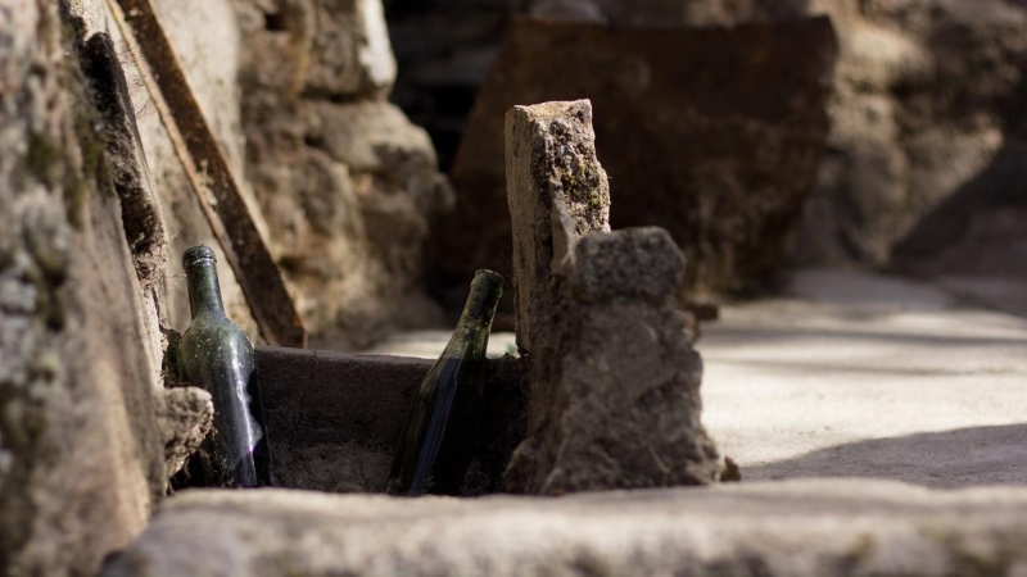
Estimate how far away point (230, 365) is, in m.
2.767
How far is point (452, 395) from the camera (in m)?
2.817
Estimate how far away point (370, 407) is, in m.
2.903
